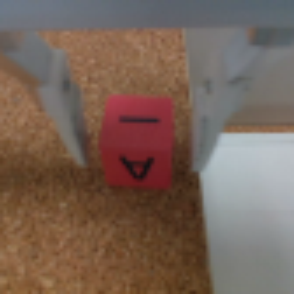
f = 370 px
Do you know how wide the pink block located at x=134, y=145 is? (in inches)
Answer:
Close to 1.2 in.
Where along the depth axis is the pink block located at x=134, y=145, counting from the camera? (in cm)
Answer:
It's 17.0 cm away.
